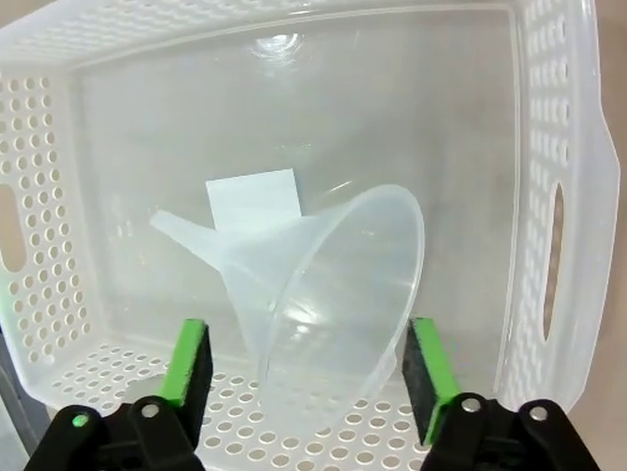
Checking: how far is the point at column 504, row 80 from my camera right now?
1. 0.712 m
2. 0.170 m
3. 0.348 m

2

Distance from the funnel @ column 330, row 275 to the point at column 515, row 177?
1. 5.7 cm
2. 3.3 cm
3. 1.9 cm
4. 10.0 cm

4

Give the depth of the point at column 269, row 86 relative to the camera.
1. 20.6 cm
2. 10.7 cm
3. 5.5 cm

1

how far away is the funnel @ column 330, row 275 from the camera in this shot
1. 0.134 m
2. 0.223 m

2

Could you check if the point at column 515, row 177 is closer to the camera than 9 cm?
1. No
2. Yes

1

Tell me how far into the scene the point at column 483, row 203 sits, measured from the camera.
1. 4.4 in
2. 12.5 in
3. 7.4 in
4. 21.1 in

3

